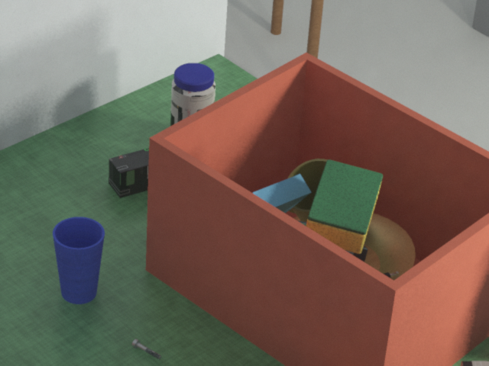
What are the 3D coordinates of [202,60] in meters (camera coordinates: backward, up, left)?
(-2.570, 0.197, 0.068)

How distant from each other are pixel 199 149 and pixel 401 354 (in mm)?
396

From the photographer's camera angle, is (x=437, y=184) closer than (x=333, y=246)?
No

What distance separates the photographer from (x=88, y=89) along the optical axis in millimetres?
2416

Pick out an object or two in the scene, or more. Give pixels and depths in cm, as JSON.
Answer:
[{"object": "cup", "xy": [79, 258], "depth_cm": 203.2}, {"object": "sponge", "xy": [344, 204], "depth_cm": 197.2}]

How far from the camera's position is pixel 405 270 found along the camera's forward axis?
2074 millimetres

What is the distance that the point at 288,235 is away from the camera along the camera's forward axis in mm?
1907

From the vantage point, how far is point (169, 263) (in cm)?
210.7

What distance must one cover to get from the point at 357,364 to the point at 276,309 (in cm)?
13.2

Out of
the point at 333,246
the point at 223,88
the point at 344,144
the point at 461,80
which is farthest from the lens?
the point at 461,80

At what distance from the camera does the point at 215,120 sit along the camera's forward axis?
209.0 centimetres

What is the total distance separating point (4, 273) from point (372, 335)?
53.7cm

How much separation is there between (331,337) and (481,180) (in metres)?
0.301

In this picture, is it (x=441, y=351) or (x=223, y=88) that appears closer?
(x=441, y=351)

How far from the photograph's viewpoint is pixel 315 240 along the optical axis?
6.156 ft

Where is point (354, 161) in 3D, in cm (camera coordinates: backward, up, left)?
(-220.6, 3.0, -15.2)

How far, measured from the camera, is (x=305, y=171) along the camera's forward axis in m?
2.129

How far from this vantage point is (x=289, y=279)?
194.0 centimetres
